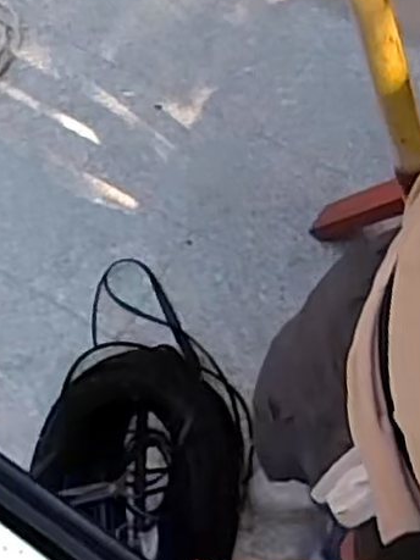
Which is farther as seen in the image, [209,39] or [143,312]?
[209,39]

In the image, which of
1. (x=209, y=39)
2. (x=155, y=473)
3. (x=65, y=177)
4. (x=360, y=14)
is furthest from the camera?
(x=209, y=39)

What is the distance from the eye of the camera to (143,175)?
1.741 metres

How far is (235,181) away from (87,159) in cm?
34.3

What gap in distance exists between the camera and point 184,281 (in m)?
1.622

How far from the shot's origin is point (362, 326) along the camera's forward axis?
476 mm

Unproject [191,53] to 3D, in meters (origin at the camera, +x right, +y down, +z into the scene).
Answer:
(-0.048, -0.568, 1.882)

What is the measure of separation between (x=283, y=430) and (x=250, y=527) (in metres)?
0.618

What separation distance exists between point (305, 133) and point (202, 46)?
14.38 inches

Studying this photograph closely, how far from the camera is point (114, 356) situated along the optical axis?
1506mm

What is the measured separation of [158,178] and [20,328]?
445 millimetres

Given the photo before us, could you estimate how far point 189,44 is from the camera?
6.215 ft

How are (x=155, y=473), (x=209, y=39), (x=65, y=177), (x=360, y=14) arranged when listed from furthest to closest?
(x=209, y=39), (x=65, y=177), (x=155, y=473), (x=360, y=14)

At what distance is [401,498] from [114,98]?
60.01 inches

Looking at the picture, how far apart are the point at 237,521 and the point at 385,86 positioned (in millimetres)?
801

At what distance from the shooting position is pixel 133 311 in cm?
159.6

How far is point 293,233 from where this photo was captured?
5.554 feet

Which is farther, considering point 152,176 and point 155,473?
point 152,176

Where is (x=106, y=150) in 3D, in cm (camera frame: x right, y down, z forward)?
(-24.0, -30.1, 176.7)

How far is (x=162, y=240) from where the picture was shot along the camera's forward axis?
1658mm

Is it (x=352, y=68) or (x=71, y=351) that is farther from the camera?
(x=352, y=68)

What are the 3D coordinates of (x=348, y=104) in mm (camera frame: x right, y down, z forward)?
(335, -427, 1843)

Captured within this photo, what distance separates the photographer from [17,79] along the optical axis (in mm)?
1822
